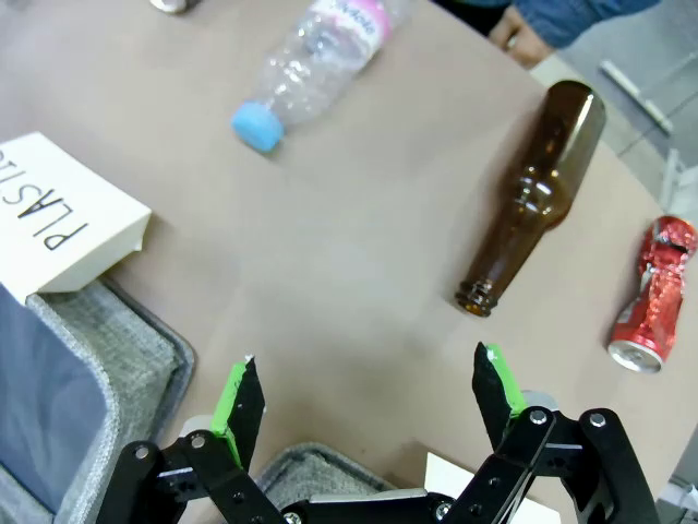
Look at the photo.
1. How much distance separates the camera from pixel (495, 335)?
0.264 m
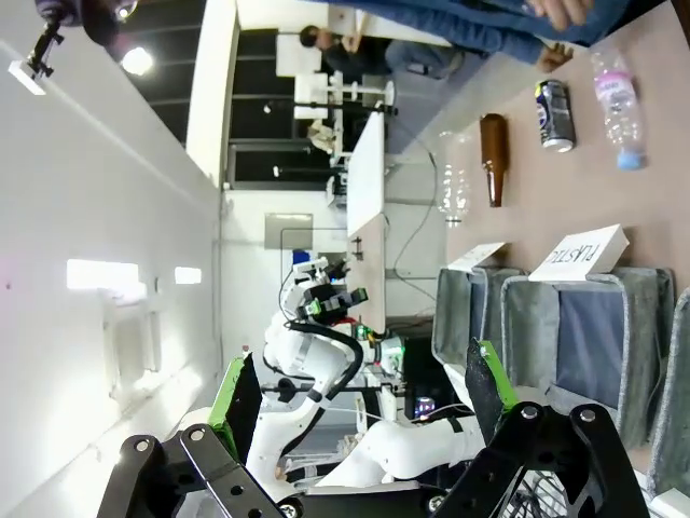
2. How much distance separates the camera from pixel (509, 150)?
0.740 m
